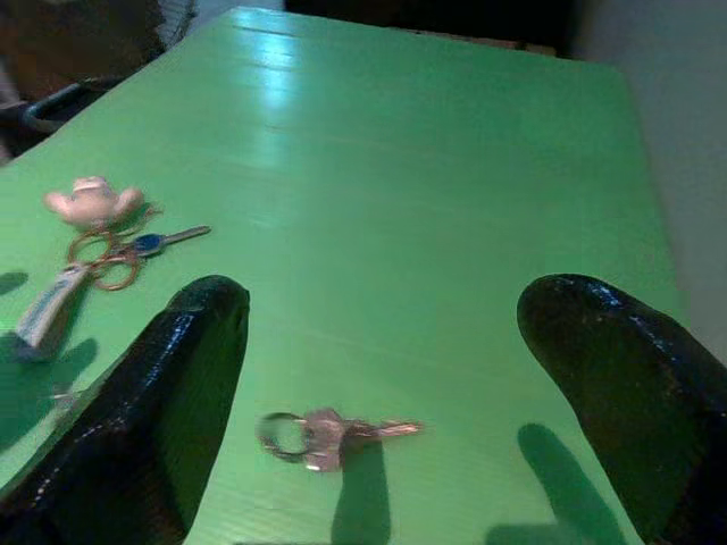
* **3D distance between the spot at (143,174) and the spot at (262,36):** 26.0 centimetres
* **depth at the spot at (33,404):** 19.4 centimetres
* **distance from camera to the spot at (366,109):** 38.5 centimetres
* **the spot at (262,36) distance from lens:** 48.9 centimetres
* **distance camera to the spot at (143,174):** 31.1 centimetres
